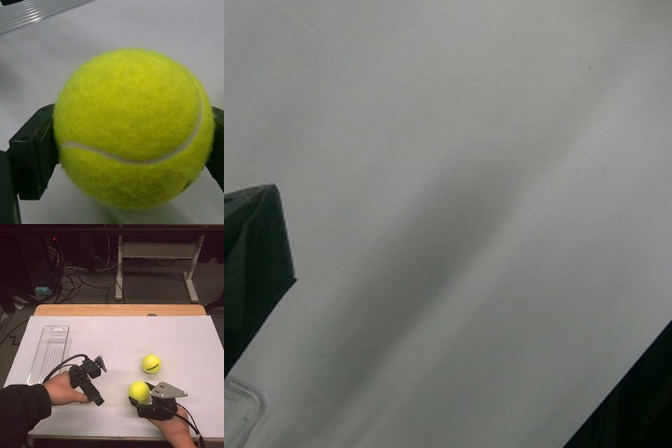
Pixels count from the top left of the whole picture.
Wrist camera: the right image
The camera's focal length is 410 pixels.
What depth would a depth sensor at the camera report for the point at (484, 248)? 6.3 inches.
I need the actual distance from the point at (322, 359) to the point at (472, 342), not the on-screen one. 2.4 inches.
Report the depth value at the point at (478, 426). 6.9 inches.
